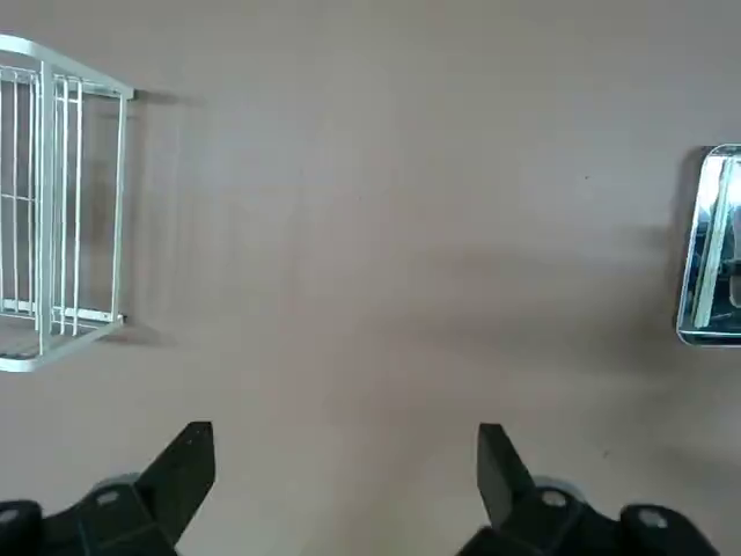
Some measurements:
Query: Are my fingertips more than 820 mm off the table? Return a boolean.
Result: False.
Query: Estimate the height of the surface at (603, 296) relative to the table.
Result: About 0 mm.
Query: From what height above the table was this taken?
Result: About 607 mm.
